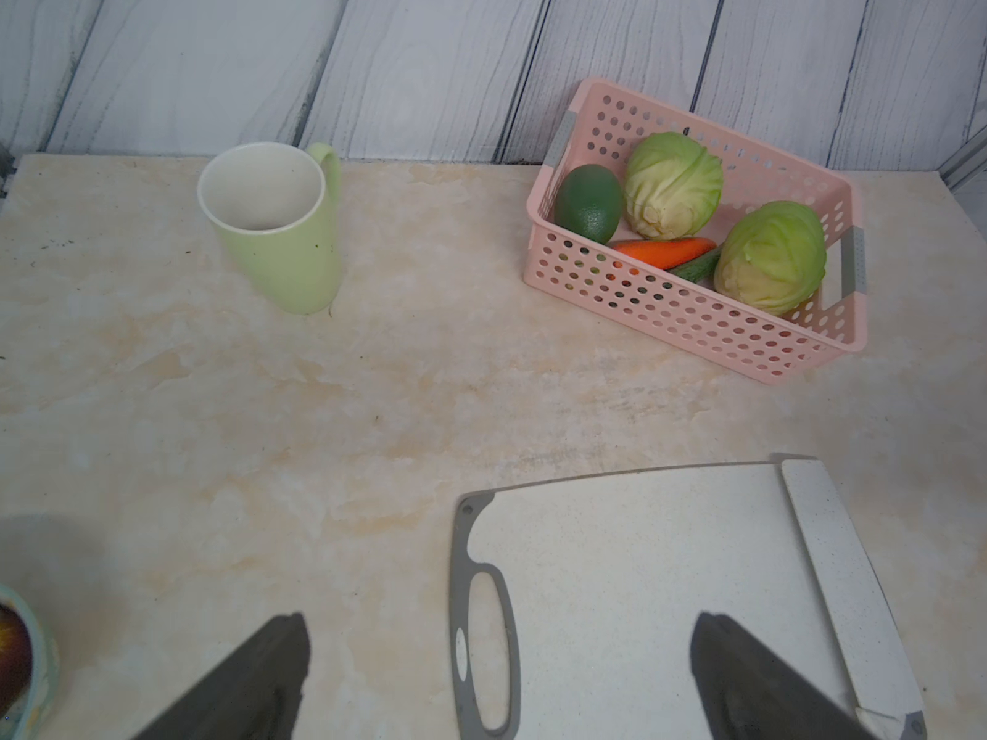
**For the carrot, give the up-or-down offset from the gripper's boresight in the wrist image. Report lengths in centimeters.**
1.1 cm up

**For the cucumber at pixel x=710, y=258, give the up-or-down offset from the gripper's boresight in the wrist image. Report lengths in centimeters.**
0.8 cm up

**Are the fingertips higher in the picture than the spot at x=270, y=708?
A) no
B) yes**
B

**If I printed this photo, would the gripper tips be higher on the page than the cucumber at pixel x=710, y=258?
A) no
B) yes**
A

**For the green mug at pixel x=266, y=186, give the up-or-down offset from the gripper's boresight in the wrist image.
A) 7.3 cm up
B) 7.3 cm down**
A

